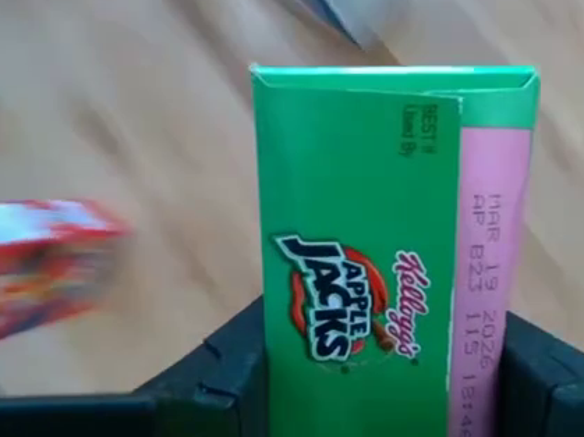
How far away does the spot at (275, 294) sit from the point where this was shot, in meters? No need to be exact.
I'd say 0.07 meters.
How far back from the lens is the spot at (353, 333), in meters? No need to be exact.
0.07 meters, roughly.
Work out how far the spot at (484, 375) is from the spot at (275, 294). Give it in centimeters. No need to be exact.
My estimate is 3 centimeters.
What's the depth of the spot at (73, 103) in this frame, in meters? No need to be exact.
Its depth is about 0.35 meters.
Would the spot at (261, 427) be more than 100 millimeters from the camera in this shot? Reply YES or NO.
NO
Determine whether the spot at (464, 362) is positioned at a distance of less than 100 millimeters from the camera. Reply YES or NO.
YES
